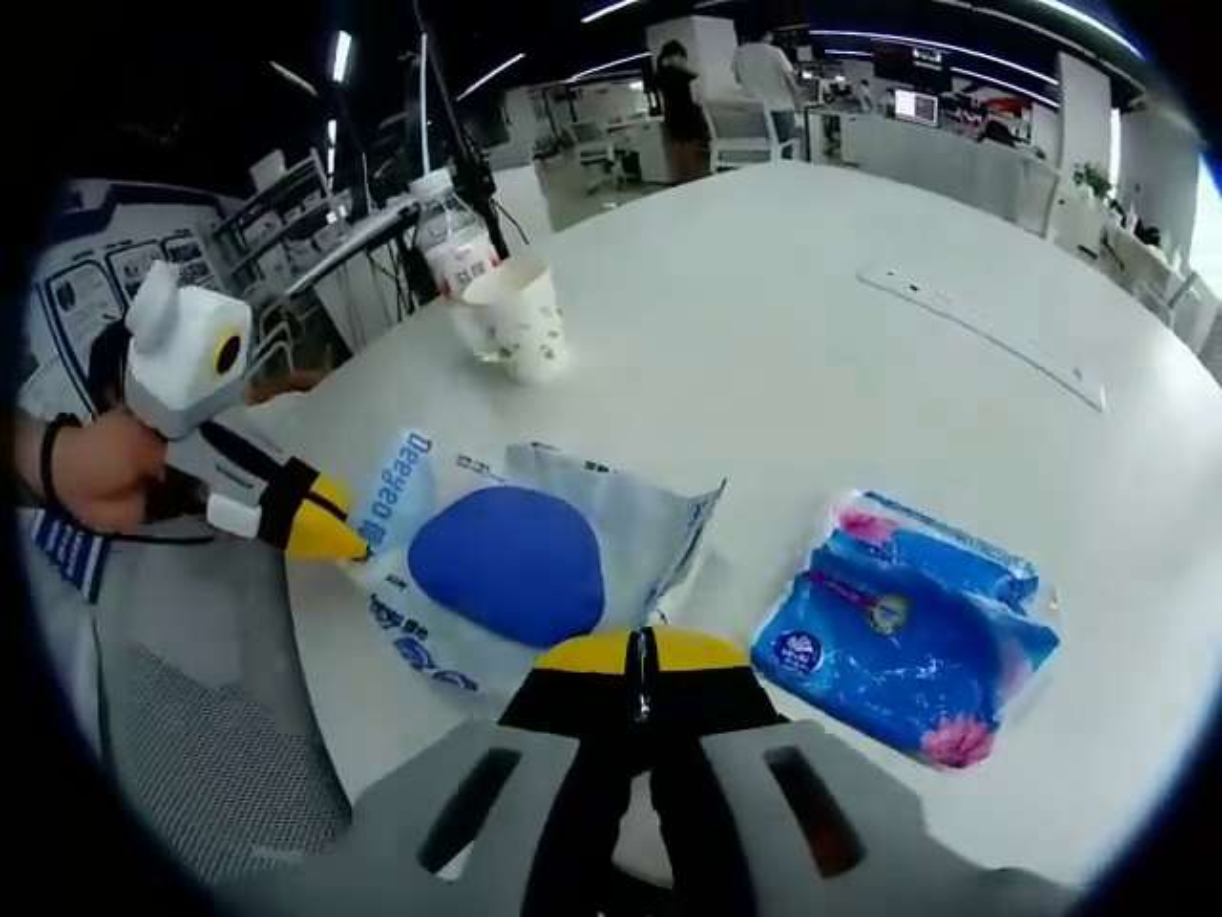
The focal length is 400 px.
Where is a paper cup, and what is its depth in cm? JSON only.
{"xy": [510, 297], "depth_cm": 24.5}
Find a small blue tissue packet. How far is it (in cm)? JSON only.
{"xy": [905, 631], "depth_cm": 12.7}
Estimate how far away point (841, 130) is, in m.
3.391
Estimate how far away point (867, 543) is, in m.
0.143
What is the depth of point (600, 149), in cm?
351.6
